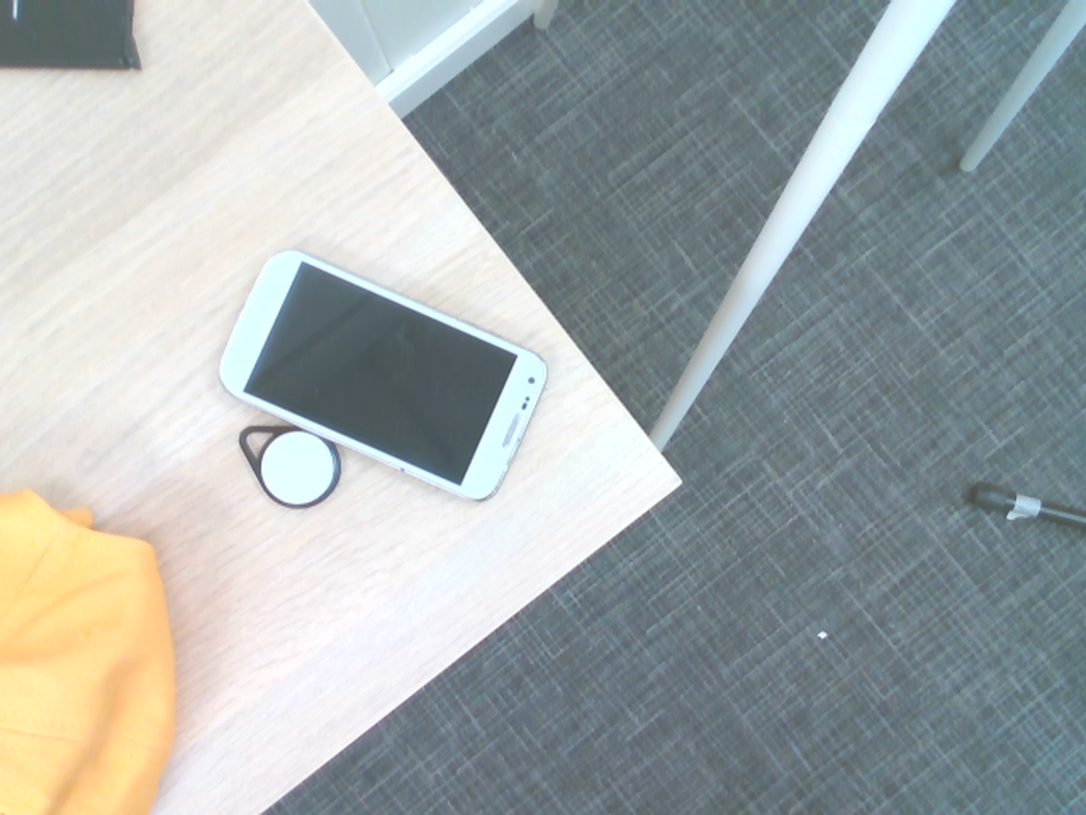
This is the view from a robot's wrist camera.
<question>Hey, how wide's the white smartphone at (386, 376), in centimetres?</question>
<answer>approx. 7 centimetres</answer>
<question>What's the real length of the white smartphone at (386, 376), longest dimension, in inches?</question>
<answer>approx. 5 inches</answer>
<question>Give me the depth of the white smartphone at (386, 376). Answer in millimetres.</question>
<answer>approx. 432 millimetres</answer>
